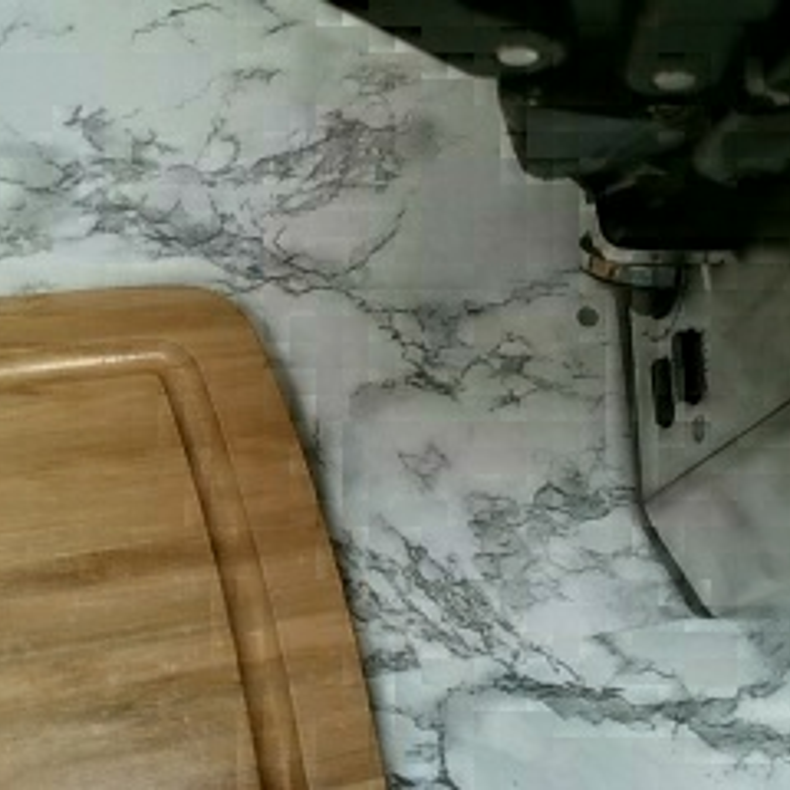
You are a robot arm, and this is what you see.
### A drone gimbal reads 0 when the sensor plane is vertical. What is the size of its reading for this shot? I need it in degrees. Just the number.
69

